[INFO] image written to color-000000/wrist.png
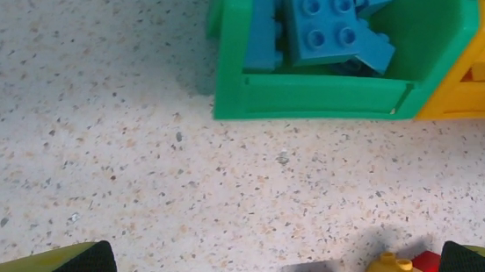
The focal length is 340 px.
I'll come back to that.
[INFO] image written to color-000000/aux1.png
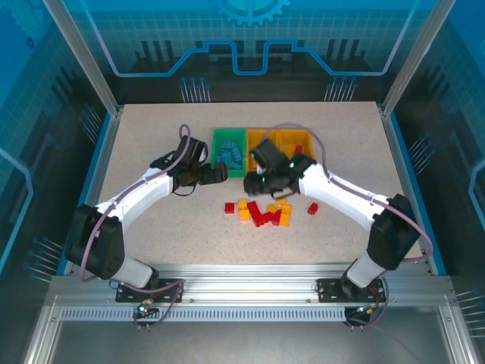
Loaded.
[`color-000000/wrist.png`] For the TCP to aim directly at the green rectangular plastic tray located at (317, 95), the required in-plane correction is 20 mm right and 11 mm up.
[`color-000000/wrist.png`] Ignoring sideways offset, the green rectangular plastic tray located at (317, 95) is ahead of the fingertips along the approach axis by 101 mm.
